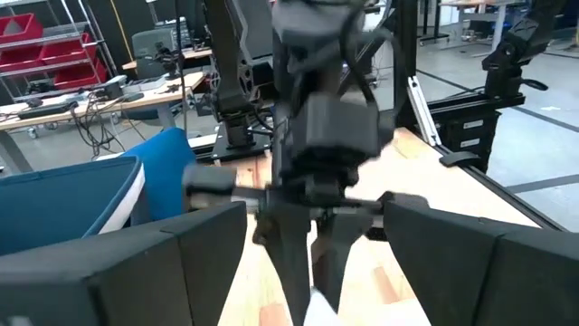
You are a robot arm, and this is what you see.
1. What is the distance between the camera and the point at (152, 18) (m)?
4.276 m.
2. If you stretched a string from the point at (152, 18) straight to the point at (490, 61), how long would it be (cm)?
481.5 cm.
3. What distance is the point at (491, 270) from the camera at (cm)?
5.9 cm.
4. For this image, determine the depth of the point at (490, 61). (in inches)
25.2 in.
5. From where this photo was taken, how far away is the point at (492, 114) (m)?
0.648 m.
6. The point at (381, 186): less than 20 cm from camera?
No.
